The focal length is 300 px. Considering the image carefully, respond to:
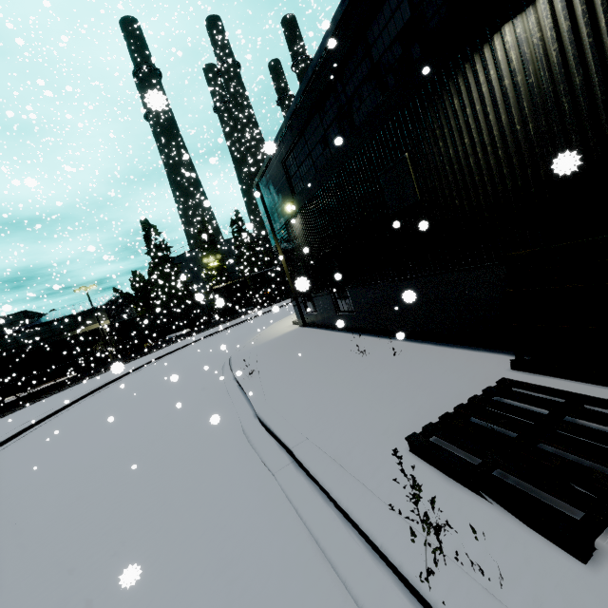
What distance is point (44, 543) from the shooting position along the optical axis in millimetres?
5203

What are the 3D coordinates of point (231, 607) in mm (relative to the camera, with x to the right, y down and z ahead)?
(-732, 3058, 3062)

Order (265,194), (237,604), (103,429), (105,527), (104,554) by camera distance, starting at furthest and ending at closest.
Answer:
(265,194)
(103,429)
(105,527)
(104,554)
(237,604)

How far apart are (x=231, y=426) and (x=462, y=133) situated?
7.77 m

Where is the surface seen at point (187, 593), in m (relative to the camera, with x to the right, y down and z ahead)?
(-1.29, 3.20, 3.36)

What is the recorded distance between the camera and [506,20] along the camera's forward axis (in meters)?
4.19

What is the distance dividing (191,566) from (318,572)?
169cm

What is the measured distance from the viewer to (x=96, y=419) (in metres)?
12.6

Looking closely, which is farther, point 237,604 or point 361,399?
point 361,399

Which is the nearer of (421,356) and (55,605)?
(55,605)

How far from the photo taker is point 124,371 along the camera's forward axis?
22.8m

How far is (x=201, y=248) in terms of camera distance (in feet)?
158

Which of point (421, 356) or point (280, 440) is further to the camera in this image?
point (421, 356)

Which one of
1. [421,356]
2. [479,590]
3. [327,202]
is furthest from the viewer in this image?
[327,202]

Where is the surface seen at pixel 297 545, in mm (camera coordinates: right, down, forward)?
(-71, 2771, 3484)

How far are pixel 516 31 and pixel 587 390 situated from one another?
4.94 meters

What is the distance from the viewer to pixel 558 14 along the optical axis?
3.72 metres

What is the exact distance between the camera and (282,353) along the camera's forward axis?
38.9 feet

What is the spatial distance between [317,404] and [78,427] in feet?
37.1

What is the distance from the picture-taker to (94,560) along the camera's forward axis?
14.3 ft

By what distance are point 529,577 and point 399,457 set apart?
1.15m

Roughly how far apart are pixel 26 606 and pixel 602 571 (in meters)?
6.35

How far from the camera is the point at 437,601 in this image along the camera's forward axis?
2275mm
